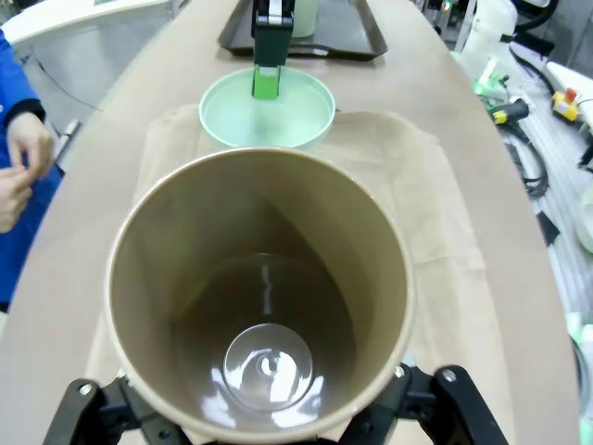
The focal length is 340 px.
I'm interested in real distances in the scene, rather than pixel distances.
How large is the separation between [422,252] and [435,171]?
0.425 ft

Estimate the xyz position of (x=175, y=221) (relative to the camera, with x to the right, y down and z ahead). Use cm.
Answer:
(-4.1, -0.3, 11.7)

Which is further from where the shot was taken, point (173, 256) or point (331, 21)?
point (331, 21)

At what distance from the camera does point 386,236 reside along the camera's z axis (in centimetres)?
10.0

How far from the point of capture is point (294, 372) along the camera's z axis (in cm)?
15.4

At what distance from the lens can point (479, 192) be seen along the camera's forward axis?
0.357 m

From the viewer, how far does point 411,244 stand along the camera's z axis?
301 mm

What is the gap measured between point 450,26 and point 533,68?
2.387m

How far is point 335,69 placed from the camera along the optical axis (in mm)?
489

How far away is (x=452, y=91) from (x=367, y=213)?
0.497 m

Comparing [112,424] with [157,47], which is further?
[157,47]

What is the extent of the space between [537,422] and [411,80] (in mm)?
503

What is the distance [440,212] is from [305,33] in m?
0.424

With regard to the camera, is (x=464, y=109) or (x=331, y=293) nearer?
(x=331, y=293)

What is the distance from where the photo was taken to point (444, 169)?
1.230 feet

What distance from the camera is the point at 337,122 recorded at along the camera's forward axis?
0.381m

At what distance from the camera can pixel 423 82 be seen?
1.595 ft

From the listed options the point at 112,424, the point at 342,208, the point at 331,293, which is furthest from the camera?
the point at 331,293

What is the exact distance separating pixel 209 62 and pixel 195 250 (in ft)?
1.548

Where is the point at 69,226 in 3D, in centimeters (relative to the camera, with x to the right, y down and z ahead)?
(-24.4, -0.3, 31.8)

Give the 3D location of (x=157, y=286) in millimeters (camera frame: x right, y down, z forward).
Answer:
(-48, 21, 115)

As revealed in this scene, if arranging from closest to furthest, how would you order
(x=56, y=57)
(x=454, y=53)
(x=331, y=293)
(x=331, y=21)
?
(x=331, y=293) < (x=331, y=21) < (x=454, y=53) < (x=56, y=57)

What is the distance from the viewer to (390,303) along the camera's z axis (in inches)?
3.90
